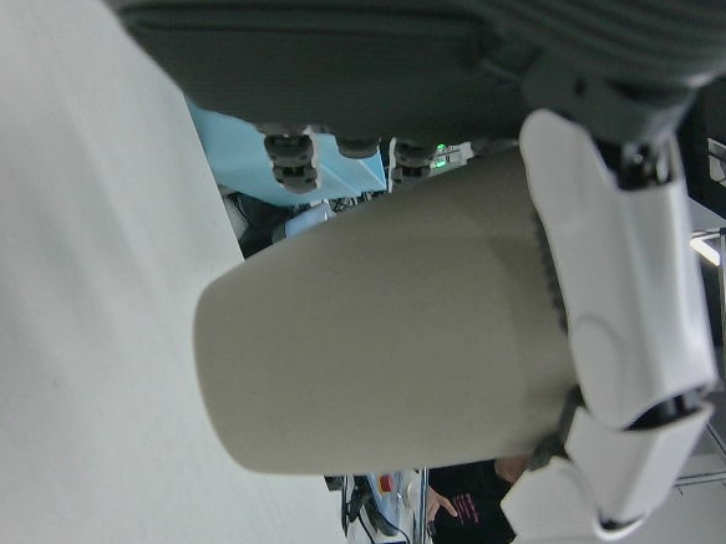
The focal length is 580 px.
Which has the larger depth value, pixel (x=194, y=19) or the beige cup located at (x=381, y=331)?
beige cup located at (x=381, y=331)
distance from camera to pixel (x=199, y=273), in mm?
437
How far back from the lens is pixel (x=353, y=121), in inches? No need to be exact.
4
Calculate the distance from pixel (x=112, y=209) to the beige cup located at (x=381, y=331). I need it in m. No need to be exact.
0.29
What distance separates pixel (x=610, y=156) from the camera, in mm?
72
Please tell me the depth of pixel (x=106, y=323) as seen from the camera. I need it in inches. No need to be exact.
13
